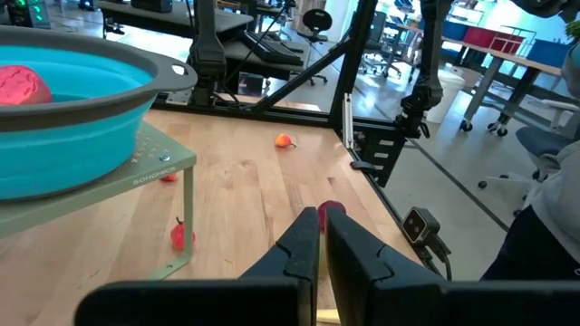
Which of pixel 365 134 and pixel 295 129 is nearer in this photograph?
pixel 295 129

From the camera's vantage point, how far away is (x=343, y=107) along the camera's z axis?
77.7cm

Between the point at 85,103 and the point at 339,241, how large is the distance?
0.160 m

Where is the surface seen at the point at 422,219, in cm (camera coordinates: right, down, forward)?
(19.9, 8.2, 44.6)

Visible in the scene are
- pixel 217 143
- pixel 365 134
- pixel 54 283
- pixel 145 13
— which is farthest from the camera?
pixel 145 13

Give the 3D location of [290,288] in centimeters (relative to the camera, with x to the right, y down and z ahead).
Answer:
(0.0, 1.5, 3.5)

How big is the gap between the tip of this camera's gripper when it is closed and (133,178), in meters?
0.196

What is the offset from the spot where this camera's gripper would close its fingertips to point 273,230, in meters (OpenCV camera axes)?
(-0.038, 0.077, 0.327)

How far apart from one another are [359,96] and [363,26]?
3.704 meters

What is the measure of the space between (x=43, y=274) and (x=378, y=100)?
14.057ft

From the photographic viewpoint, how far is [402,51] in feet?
17.319

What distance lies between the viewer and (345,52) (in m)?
0.722

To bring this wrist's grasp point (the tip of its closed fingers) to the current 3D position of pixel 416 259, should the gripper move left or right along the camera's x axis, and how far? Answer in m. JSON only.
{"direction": "right", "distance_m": 0.178}

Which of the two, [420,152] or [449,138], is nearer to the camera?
[420,152]

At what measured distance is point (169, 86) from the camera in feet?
0.688

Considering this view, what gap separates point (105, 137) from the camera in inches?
7.62

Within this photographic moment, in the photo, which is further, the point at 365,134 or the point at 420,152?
the point at 420,152

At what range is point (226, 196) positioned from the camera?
483 mm

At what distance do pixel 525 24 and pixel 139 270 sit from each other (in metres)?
4.942

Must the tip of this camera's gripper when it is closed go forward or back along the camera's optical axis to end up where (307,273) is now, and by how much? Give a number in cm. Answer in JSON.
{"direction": "back", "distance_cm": 4.8}

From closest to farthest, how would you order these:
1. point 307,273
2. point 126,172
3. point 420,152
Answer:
point 307,273 → point 126,172 → point 420,152

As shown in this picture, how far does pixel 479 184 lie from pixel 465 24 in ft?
7.360

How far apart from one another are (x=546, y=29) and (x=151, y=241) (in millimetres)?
4775

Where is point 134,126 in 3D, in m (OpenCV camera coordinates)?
(-0.121, -0.030, 0.223)

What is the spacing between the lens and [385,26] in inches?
210.83

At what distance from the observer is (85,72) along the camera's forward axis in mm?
283

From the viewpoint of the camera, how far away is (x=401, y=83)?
5159 mm
